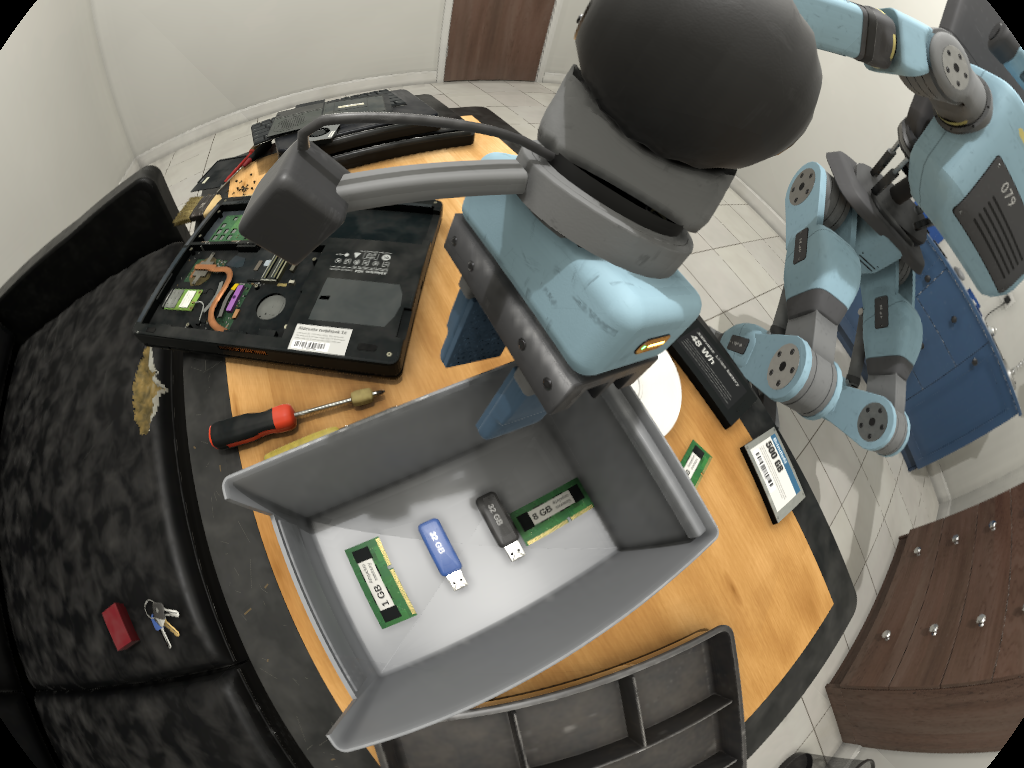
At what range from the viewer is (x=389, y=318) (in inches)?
12.49

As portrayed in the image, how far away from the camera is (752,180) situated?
5.819ft

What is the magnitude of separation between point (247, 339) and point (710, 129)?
0.365 metres

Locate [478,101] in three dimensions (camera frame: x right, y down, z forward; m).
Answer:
(-0.210, -1.773, 1.834)

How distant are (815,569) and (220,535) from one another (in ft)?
2.059

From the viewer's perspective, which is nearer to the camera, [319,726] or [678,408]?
[319,726]

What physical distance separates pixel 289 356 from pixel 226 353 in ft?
0.270

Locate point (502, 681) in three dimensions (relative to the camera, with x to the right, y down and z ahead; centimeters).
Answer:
(-0.4, 14.0, 13.3)

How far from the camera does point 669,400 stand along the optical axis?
348 millimetres

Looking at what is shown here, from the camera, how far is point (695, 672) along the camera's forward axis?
234 mm

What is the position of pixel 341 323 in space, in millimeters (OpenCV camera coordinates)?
(-154, -55, 306)

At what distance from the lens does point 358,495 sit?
0.263 m

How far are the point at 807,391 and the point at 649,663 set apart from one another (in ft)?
1.781

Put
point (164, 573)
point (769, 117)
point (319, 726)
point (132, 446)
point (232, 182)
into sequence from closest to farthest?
point (769, 117) → point (319, 726) → point (164, 573) → point (132, 446) → point (232, 182)

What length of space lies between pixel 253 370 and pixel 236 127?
7.996ft

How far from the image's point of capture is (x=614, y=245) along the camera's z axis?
0.312ft

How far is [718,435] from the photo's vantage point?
0.360m

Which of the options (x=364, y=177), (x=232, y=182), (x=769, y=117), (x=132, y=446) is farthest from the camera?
(x=232, y=182)

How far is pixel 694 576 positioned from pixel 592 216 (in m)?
0.331

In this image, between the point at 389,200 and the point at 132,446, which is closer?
the point at 389,200

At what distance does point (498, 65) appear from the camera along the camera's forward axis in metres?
2.022

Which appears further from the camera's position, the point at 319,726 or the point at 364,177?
the point at 319,726

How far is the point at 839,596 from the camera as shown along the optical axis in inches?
11.15
